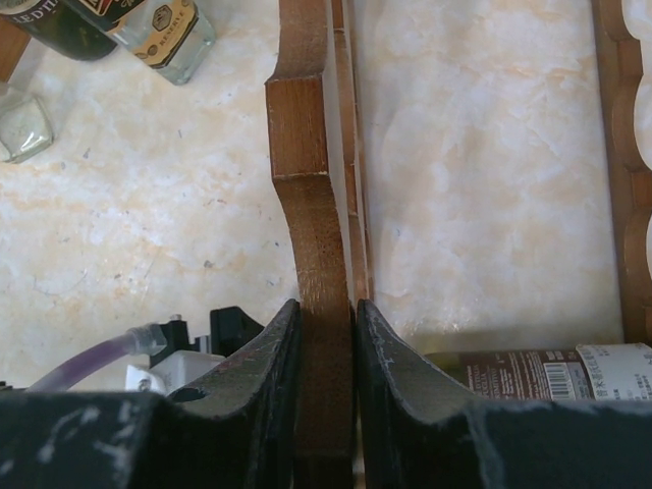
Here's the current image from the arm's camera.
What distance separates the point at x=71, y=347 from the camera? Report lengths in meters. about 0.406 m
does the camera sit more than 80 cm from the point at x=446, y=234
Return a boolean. false
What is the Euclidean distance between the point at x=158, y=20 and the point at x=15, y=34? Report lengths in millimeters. about 185 mm
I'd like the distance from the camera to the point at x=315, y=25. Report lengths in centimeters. about 13.3 cm
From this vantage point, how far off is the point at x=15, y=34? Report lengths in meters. about 0.408 m
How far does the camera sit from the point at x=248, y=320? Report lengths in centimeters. about 26.5 cm
